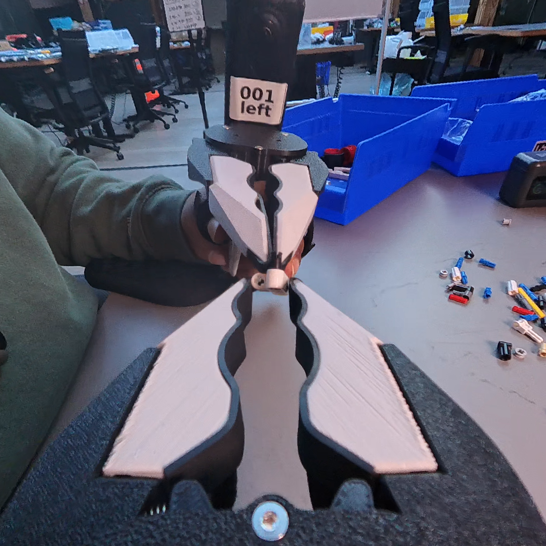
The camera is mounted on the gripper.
Question: Estimate the real-world distance between the grey table located at (x=409, y=247) and point (x=150, y=93).
Options: 8.82 m | 5.39 m
Answer: 5.39 m

Question: Now find how far point (x=262, y=97) is from the small black pin located at (x=278, y=263).
Options: 0.10 m | 0.25 m | 0.15 m | 0.41 m
Answer: 0.15 m

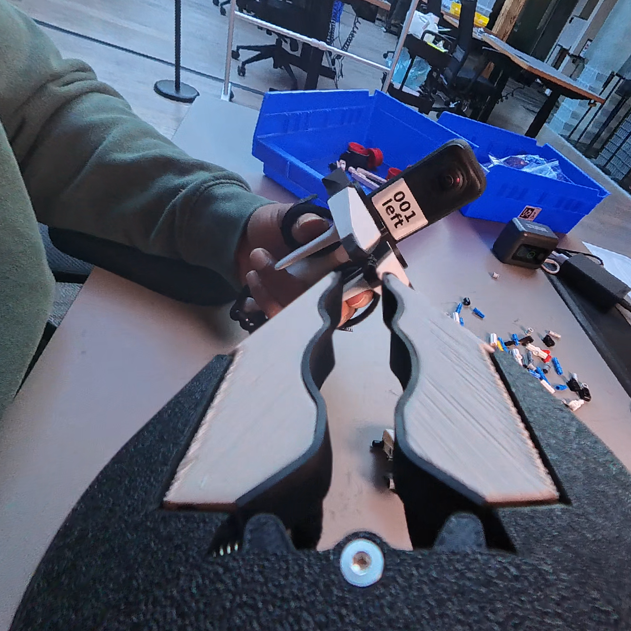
Question: Estimate the real-world distance between the grey table located at (x=132, y=354) and point (x=606, y=61).
Options: 6.60 m | 14.40 m | 3.03 m
Answer: 6.60 m

Question: Now find how far point (x=501, y=313) is from point (x=5, y=524).
Options: 1.13 m | 0.74 m | 0.48 m | 0.31 m
Answer: 0.48 m

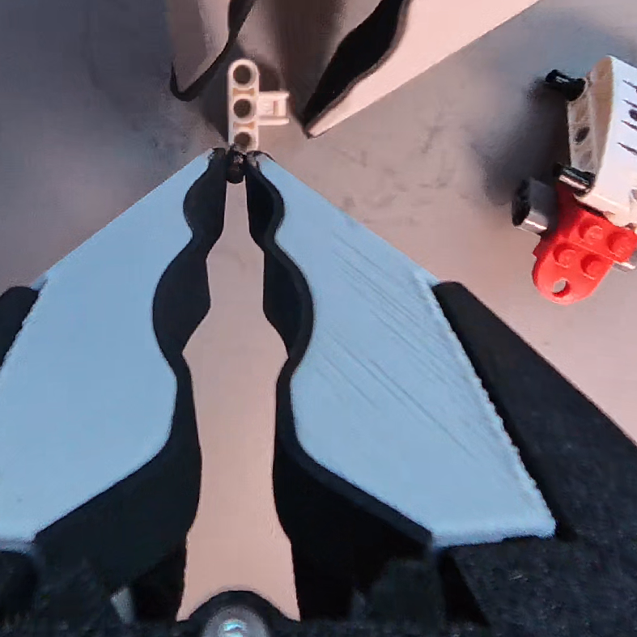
Question: Estimate the real-world distance between the connector located at (x=248, y=100) and point (x=57, y=176). No need to be exact.
Answer: 0.05 m

Question: Now find how far point (x=155, y=203) is from the sub-assembly located at (x=618, y=179).
Options: 0.06 m | 0.18 m | 0.11 m
Answer: 0.11 m

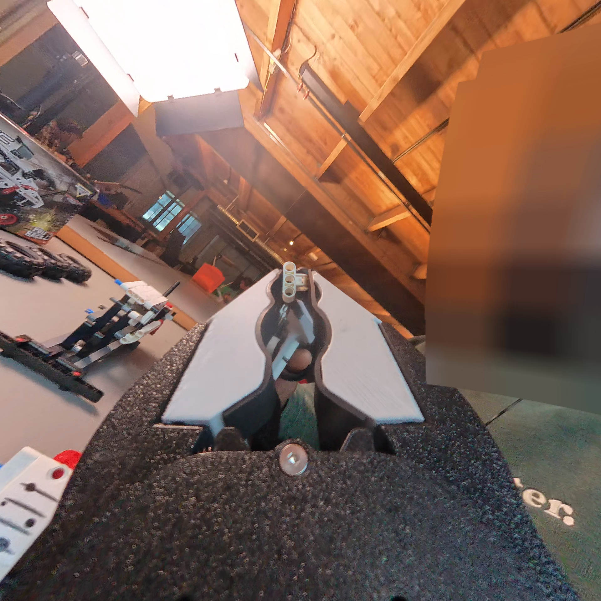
Question: Estimate the real-world distance between the small white three-hole lego beam located at (x=289, y=280) and point (x=20, y=558).
Options: 0.67 m | 0.17 m | 0.09 m | 0.34 m
Answer: 0.17 m

Question: Now find how far the grey table located at (x=48, y=419) is from point (x=75, y=204).
Options: 0.45 m | 0.72 m | 1.16 m
Answer: 0.45 m

